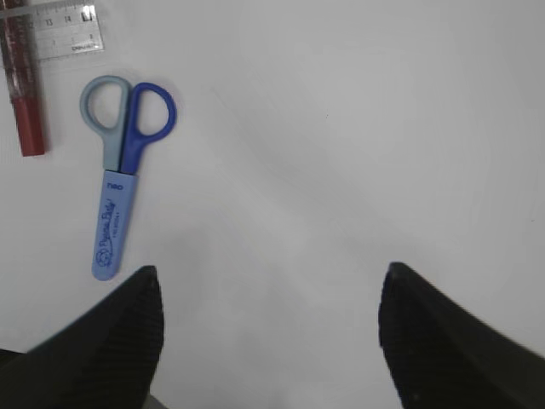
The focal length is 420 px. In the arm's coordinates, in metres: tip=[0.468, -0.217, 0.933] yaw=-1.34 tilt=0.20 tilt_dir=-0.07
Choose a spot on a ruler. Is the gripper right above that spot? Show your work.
Ruler: at (63, 27)
Spot straight below the gripper: (251, 175)
Offset right in the picture ≈ -0.101 m
Offset up in the picture ≈ 0.084 m
Picture right, in the arm's axes = (cos(yaw), sin(yaw)) = (cos(-1.34), sin(-1.34)) = (0.229, -0.973)
Picture up, in the arm's axes = (-sin(yaw), cos(yaw)) = (0.973, 0.229)
Move = offset right × picture right + offset up × picture up = -0.101 × (0.229, -0.973) + 0.084 × (0.973, 0.229) = (0.059, 0.118) m
Target = tip + move = (0.468, -0.217) + (0.059, 0.118) = (0.527, -0.099) m
Distance to move = √(0.059² + 0.118²) = 0.132 m
Lined up (within 0.02 m)? 0.132 ≥ 0.02, so no
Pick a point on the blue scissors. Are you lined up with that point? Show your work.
Blue scissors: at (125, 144)
Spot straight below the gripper: (251, 175)
Offset right in the picture ≈ -0.074 m
Offset up in the picture ≈ 0.021 m
Picture right, in the arm's axes = (cos(yaw), sin(yaw)) = (cos(-1.34), sin(-1.34)) = (0.229, -0.973)
Picture up, in the arm's axes = (-sin(yaw), cos(yaw)) = (0.973, 0.229)
Move = offset right × picture right + offset up × picture up = -0.074 × (0.229, -0.973) + 0.021 × (0.973, 0.229) = (0.003, 0.077) m
Target = tip + move = (0.468, -0.217) + (0.003, 0.077) = (0.471, -0.140) m
Distance to move = √(0.003² + 0.077²) = 0.077 m
Lined up (within 0.02 m)? 0.077 ≥ 0.02, so no
